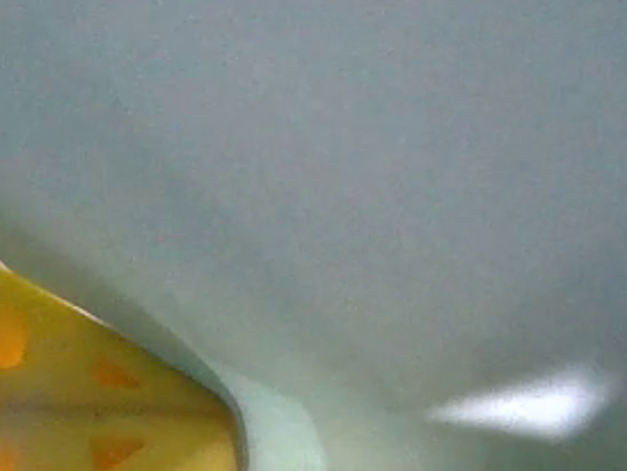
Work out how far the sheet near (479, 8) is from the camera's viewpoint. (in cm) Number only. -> 6.7
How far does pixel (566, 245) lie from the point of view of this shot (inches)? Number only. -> 2.7
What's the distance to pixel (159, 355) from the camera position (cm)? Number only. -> 11.0
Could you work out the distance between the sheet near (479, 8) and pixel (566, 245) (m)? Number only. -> 0.019
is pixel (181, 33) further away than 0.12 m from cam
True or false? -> false
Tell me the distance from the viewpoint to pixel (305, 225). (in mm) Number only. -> 87
